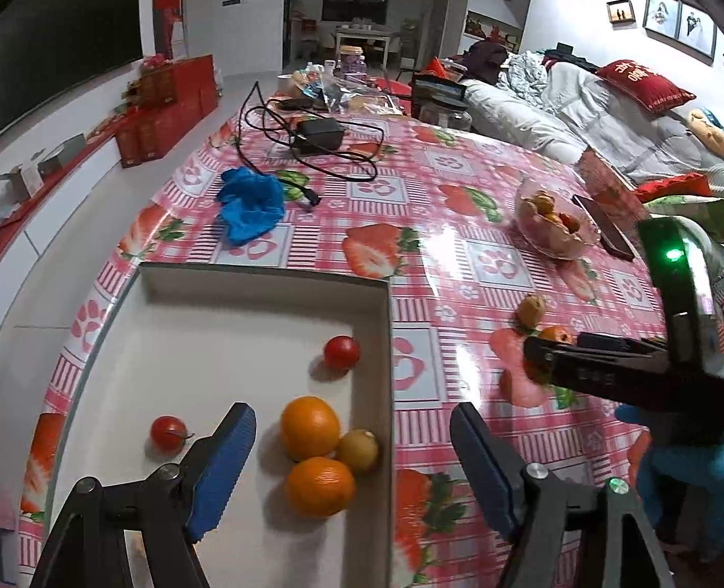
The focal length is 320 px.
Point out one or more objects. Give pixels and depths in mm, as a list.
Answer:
- white tray [267, 283]: 231 mm
- small brown-green fruit [357, 450]: 155 mm

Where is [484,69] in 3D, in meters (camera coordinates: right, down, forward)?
(1.026, -1.909, 2.003)

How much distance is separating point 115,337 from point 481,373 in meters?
0.284

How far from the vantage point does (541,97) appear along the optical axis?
1833 mm

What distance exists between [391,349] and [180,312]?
17.1cm

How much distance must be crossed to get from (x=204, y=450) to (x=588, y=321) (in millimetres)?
356

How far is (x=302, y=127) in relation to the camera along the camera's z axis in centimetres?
41.1

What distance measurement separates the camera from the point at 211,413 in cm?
17.9

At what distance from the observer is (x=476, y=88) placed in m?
1.907

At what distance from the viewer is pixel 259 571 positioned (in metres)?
0.117

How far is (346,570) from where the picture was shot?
12.5cm

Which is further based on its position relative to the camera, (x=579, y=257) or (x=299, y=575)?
(x=579, y=257)

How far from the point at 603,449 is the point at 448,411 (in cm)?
15.5

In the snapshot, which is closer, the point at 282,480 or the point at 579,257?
the point at 282,480

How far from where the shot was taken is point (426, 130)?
56.5 centimetres

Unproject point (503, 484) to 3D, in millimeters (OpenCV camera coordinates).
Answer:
(38, 49, 66)

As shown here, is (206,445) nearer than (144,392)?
Yes

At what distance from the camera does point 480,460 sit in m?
0.080
